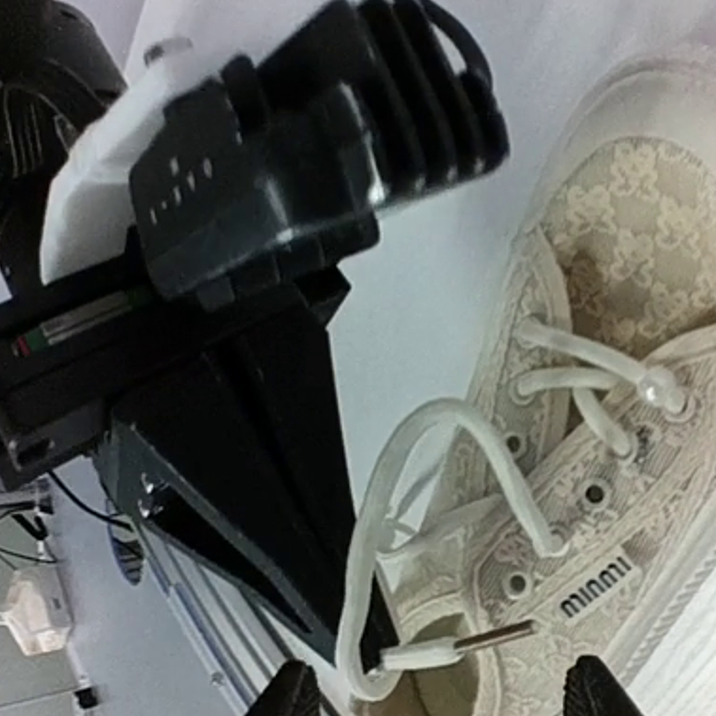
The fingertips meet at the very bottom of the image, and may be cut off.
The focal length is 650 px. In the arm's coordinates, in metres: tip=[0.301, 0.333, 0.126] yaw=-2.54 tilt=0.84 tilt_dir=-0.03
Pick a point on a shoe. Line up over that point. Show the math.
Shoe: pixel (660, 373)
Going straight down, the gripper lands at: (669, 553)
Offset right in the picture ≈ 0.000 m
Offset up in the picture ≈ 0.047 m
Picture right, in the arm's axes = (cos(yaw), sin(yaw)) = (cos(-2.54), sin(-2.54)) = (-0.824, -0.566)
Picture up, in the arm's axes = (-sin(yaw), cos(yaw)) = (0.566, -0.824)
Move = offset right × picture right + offset up × picture up = 0.000 × (-0.824, -0.566) + 0.047 × (0.566, -0.824) = (0.027, -0.039) m
Target = tip + move = (0.301, 0.333) + (0.027, -0.039) = (0.328, 0.294) m
Distance to move = √(0.027² + (-0.039)²) = 0.047 m
Lined up before the move (within 0.02 m)? 0.047 ≥ 0.02, so no
